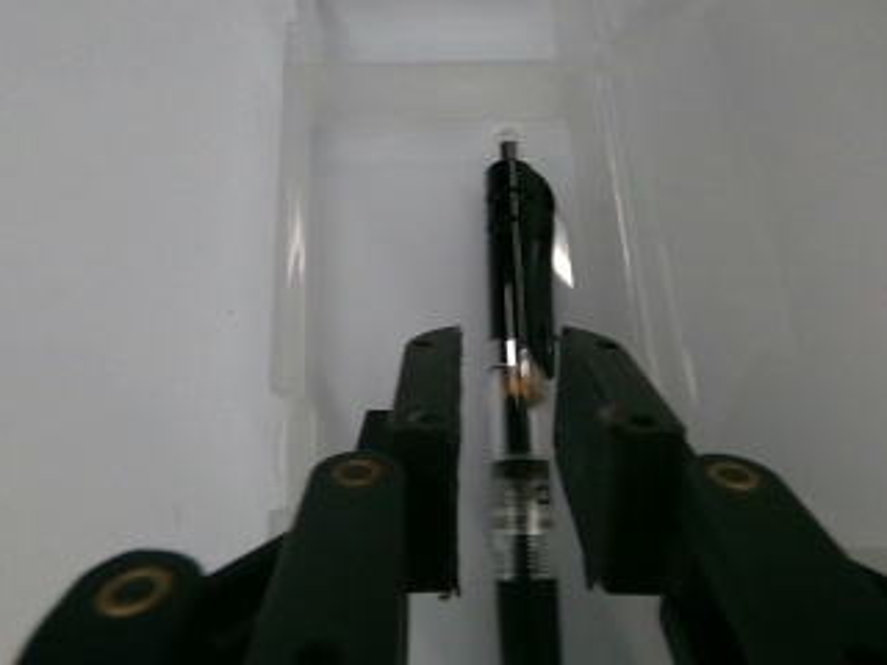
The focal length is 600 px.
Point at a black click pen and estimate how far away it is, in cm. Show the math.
Pixel: (519, 225)
Edge pixels: (491, 403), (543, 402)
Span in pixels = sqrt((543 - 491)**2 + (403 - 402)**2) = 52 px
Physical span ~ 1.1 cm
Distance from the camera = focal length * physical span / span in pixels = 600 * 1.1 / 52 = 12.7 cm
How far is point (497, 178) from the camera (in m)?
0.138
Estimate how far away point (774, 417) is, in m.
0.134
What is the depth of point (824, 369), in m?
0.137
